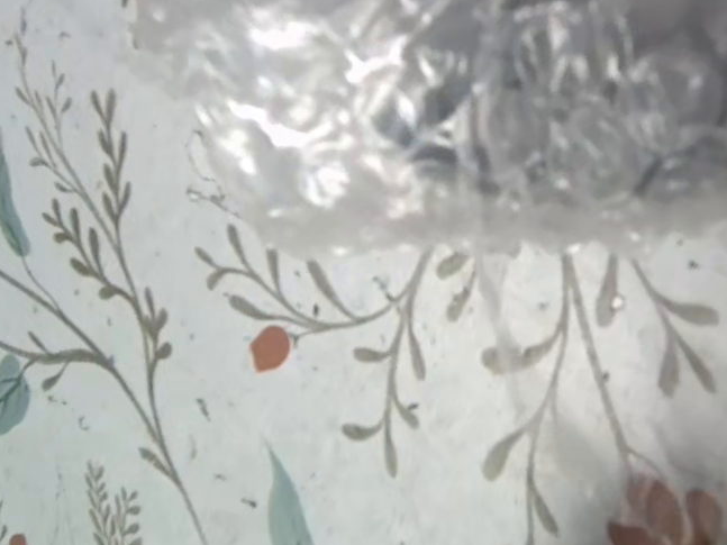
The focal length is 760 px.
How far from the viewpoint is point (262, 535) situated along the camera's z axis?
0.154m

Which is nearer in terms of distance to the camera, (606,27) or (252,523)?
(606,27)

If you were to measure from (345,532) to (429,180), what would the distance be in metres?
0.079

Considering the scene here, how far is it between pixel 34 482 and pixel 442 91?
0.168 metres

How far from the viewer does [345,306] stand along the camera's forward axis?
0.439 ft

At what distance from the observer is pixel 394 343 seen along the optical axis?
0.416 feet

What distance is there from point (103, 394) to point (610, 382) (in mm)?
122

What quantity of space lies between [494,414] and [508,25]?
0.062 metres

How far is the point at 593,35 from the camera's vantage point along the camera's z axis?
0.066 meters

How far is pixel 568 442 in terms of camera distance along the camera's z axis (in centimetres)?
10.6

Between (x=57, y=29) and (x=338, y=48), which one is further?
(x=57, y=29)

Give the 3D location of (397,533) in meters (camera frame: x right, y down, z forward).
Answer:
(0.007, 0.040, 0.131)

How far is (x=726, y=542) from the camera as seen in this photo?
0.300 ft

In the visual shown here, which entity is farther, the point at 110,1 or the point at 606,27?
the point at 110,1

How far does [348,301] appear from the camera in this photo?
133 mm

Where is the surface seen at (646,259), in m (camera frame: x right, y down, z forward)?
(0.038, -0.002, 0.095)

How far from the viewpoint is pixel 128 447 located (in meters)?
0.180
